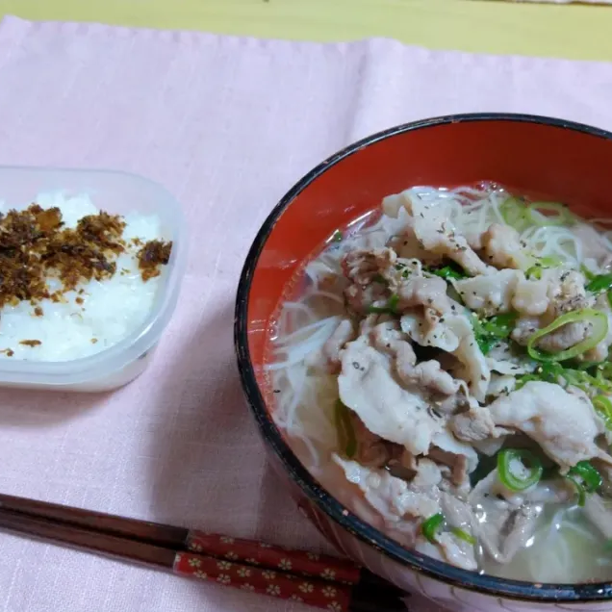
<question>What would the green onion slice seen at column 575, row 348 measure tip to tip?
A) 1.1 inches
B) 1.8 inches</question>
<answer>A)</answer>
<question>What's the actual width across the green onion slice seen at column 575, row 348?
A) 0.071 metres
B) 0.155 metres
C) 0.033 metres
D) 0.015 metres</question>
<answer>D)</answer>
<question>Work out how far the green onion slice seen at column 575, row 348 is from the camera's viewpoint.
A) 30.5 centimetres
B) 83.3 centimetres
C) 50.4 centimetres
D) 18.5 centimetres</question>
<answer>A)</answer>
